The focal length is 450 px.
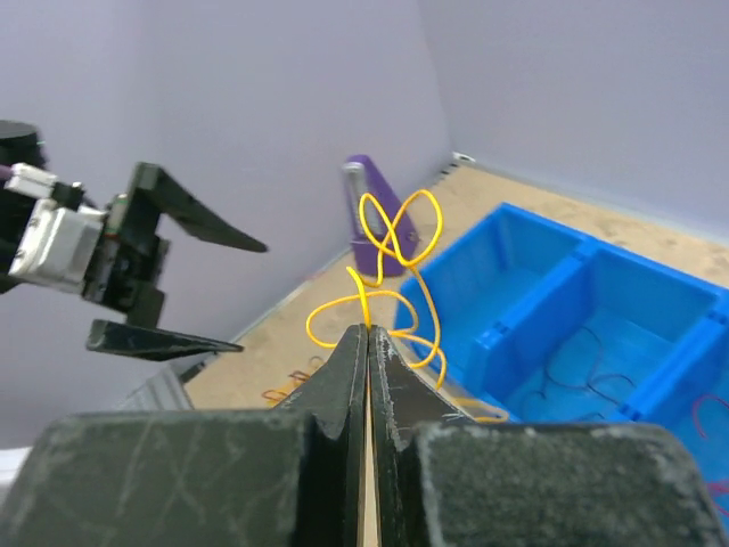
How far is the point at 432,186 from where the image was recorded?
950mm

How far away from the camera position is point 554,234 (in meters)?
0.584

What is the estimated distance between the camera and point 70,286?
274 mm

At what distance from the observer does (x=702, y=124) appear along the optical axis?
56.7cm

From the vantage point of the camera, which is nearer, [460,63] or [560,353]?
[560,353]

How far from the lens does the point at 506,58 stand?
29.35 inches

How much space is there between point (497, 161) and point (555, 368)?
1.661 ft

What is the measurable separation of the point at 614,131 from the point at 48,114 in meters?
0.792

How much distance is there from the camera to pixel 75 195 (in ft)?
0.866

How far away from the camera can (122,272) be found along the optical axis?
0.340 meters

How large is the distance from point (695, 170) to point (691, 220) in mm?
79

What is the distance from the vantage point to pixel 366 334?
0.433 ft

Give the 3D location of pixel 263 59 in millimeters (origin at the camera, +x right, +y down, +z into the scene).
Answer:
(-174, -349, 704)

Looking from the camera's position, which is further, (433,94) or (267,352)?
(433,94)

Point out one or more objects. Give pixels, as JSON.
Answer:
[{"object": "looped yellow cable", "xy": [394, 256]}]

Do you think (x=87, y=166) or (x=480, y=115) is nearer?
(x=87, y=166)

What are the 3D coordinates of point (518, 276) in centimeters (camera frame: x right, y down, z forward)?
(22.3, -0.6, 68.7)

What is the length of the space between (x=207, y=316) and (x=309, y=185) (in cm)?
30.8
